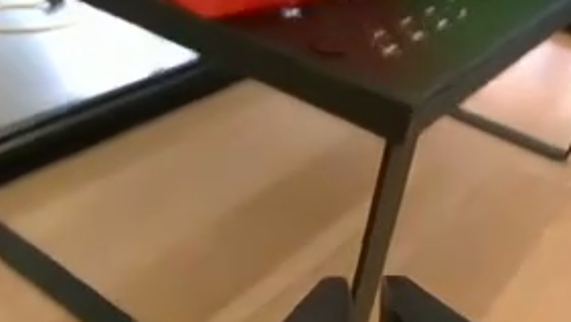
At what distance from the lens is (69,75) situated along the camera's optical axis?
2313 millimetres

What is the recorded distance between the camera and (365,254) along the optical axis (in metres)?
0.17

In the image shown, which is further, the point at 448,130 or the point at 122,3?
the point at 448,130

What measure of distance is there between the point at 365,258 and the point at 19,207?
0.23 m

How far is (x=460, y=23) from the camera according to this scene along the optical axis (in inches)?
7.71

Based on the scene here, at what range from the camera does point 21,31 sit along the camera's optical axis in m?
2.59

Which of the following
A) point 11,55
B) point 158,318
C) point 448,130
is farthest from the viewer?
point 11,55

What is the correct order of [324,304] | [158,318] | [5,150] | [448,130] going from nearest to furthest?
[324,304]
[158,318]
[5,150]
[448,130]

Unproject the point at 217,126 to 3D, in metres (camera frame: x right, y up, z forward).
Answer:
(-0.045, 0.022, 0.438)

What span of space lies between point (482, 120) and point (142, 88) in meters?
0.25

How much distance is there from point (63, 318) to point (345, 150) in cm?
21.5

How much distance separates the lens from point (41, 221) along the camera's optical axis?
13.10 inches

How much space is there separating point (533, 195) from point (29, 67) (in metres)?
2.22

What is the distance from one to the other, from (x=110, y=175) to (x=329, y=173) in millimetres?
130

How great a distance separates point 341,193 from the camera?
15.26 inches

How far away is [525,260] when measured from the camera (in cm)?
35.5

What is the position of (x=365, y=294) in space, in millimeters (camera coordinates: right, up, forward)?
(23, -38, 184)

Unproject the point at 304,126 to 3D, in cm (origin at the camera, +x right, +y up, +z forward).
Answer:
(1.3, 2.3, 45.3)

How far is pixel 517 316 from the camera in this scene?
315 mm

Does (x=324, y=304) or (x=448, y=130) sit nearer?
(x=324, y=304)

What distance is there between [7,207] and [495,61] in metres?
0.26

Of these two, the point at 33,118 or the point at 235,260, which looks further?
the point at 33,118

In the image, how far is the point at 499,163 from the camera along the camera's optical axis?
44.2cm
